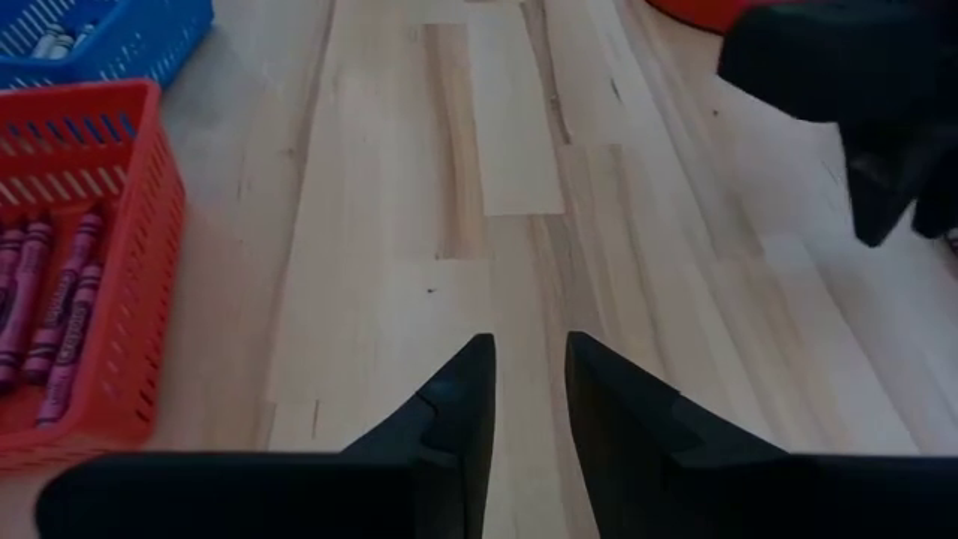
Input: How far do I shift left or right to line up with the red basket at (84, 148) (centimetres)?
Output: Left 18.9 cm.
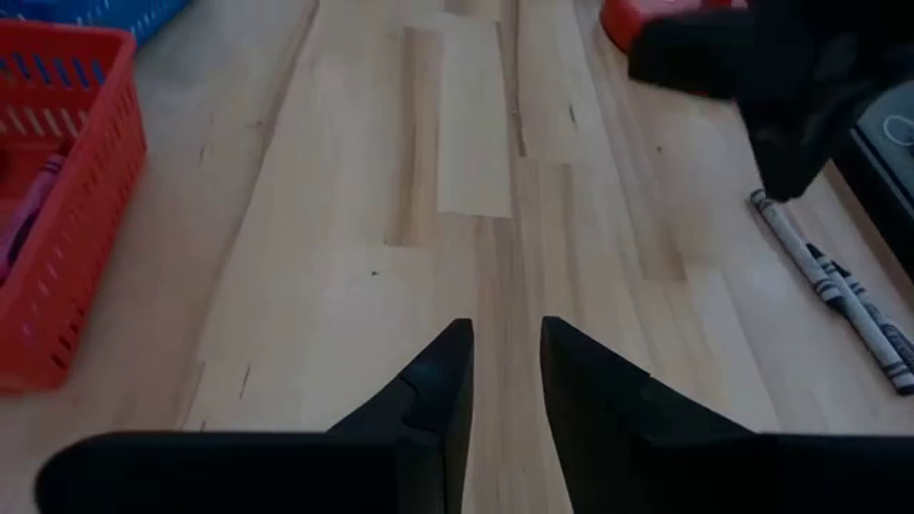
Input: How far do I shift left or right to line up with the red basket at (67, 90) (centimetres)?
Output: Left 18.8 cm.
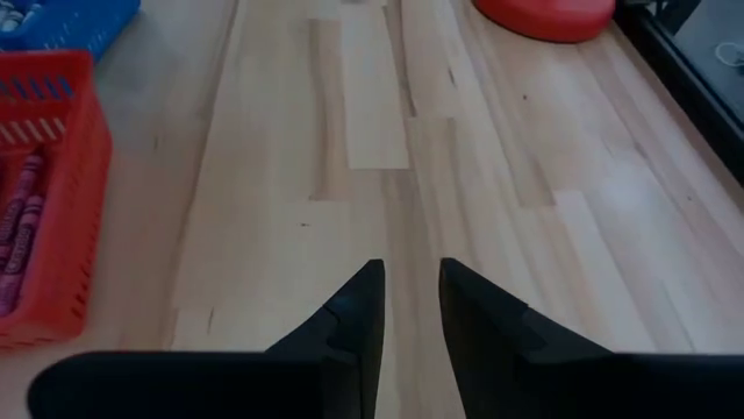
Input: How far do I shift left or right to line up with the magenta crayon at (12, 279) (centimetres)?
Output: Left 18.7 cm.
